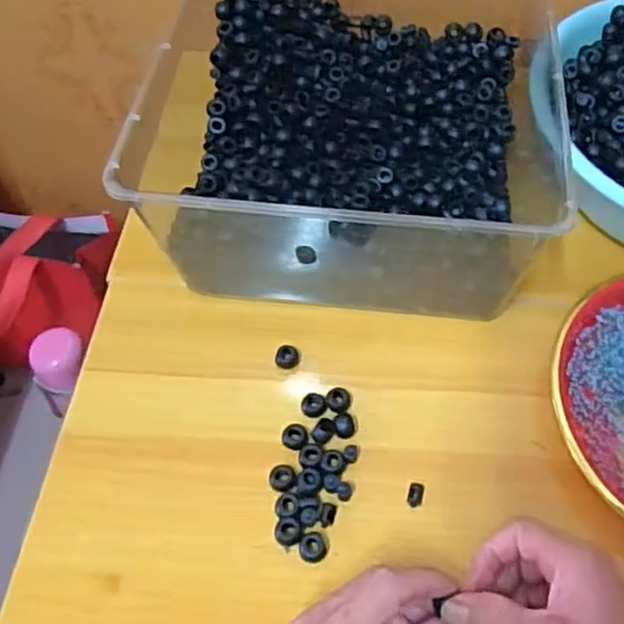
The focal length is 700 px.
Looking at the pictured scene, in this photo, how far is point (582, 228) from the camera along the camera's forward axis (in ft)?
1.863

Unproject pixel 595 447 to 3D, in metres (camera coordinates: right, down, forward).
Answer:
(0.194, 0.092, 0.478)

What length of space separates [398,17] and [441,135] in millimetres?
116

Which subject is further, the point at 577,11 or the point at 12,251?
the point at 12,251

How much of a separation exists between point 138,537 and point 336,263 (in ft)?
0.761

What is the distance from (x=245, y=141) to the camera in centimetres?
57.6

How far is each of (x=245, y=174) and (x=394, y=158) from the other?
13.7cm

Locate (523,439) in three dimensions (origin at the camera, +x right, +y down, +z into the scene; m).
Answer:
(0.148, 0.089, 0.491)

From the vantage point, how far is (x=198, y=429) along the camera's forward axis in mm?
510

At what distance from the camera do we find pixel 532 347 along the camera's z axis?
0.524 meters

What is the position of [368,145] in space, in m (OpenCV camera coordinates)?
(0.049, -0.146, 0.601)

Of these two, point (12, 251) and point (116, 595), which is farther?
point (12, 251)

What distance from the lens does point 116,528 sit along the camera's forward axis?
466 millimetres

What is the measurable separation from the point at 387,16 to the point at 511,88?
12.9 centimetres

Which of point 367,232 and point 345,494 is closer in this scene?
point 345,494

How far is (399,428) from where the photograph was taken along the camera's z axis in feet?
1.652

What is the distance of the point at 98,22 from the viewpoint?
2.166 ft

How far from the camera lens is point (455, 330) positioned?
544mm

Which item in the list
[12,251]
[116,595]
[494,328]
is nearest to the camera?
[116,595]

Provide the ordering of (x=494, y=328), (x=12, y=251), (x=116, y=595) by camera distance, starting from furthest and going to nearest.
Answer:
(x=12, y=251) > (x=494, y=328) > (x=116, y=595)

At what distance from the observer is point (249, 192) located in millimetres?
526

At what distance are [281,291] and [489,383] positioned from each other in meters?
0.172

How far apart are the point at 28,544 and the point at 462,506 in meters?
0.270
